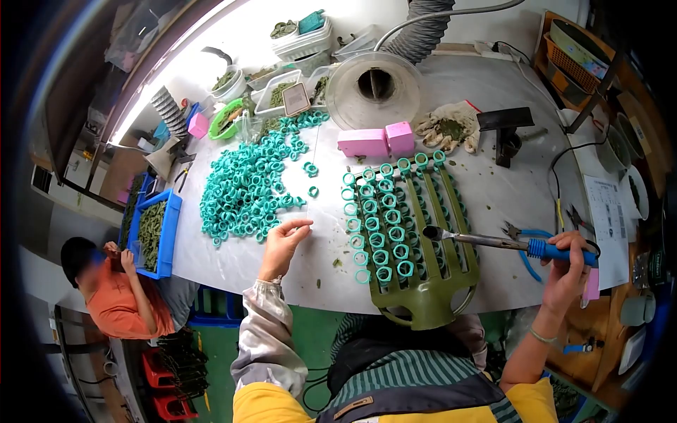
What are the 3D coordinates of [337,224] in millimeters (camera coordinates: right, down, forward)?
(-26, 6, 488)

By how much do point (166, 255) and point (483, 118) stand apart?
3.679 ft

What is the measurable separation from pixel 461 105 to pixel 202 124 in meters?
1.098

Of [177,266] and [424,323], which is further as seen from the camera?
[177,266]

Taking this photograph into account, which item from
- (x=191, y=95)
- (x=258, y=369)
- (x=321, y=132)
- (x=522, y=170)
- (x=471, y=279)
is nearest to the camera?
(x=258, y=369)

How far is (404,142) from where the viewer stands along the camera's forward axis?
0.446 meters

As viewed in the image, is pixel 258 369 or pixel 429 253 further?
pixel 429 253

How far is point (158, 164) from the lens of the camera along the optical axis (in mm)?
709

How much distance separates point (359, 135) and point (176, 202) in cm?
80.5

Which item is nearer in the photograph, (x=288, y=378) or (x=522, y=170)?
(x=288, y=378)

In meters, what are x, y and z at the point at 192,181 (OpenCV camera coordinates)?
(-0.680, -0.177, 0.753)

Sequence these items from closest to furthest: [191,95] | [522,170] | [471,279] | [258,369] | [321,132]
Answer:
[258,369], [471,279], [522,170], [321,132], [191,95]

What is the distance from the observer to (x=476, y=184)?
1.367 feet

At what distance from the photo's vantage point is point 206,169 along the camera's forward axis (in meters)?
0.743

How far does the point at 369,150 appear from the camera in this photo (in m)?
0.499

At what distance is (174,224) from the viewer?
2.282 ft

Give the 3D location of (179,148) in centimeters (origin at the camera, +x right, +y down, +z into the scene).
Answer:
(-80.8, -35.2, 75.7)

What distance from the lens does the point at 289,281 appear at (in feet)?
1.594

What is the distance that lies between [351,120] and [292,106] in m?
0.221

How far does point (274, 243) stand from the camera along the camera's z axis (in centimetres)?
40.3

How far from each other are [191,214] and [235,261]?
358 mm

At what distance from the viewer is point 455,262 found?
1.132 ft

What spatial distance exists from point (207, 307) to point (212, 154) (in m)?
1.331
